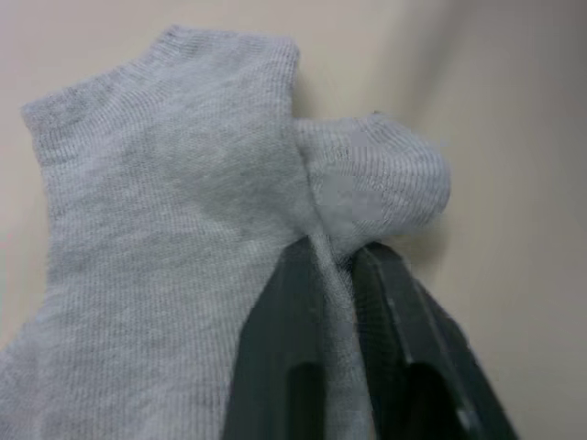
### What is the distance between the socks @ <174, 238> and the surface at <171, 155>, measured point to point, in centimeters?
2.4 centimetres

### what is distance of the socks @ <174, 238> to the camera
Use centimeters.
9.5 centimetres

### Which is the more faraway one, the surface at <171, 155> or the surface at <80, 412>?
the surface at <171, 155>

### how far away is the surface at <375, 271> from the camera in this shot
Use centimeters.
7.4 centimetres

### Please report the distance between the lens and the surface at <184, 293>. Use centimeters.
9.0 centimetres

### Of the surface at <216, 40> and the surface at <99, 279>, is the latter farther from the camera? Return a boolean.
false

